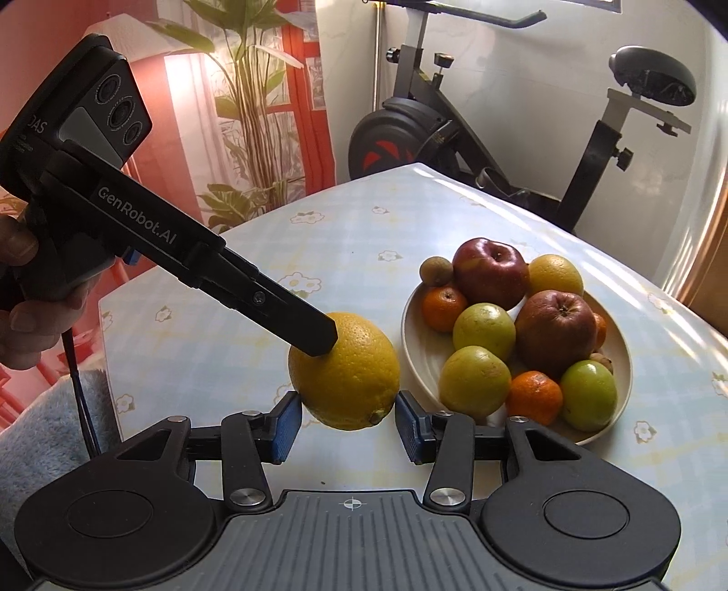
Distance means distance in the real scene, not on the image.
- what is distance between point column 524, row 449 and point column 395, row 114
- It's about 104.8 centimeters.
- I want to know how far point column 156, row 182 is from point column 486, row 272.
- It's about 67.1 centimeters.
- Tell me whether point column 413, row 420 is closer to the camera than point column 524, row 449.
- No
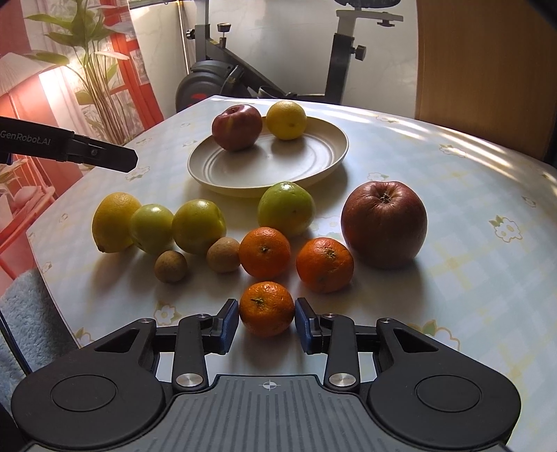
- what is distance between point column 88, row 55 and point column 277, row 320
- It's about 92.9 centimeters.
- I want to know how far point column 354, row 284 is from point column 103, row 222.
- It's about 22.9 centimeters.
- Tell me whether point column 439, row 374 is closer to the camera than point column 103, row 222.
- Yes
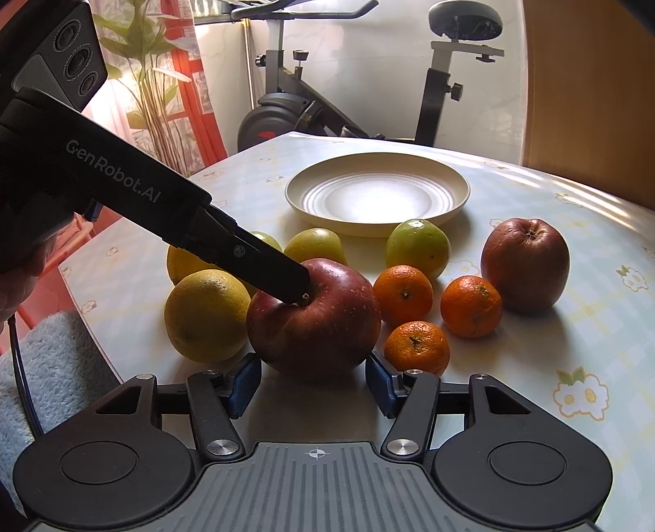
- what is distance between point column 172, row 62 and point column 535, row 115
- It's about 90.8 centimeters.
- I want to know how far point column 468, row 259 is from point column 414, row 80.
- It's about 104.3 centimeters.
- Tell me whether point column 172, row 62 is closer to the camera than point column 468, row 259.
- No
